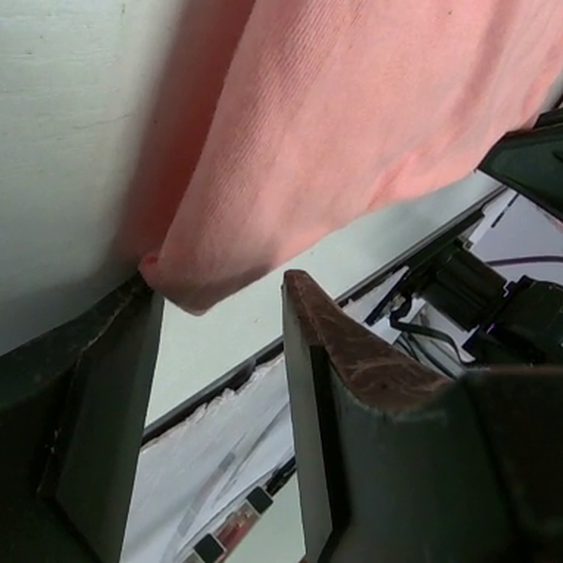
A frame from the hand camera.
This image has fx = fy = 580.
Determine how far the end effector tips are from the shirt near column 396, row 50.
It measures 7.0 centimeters.
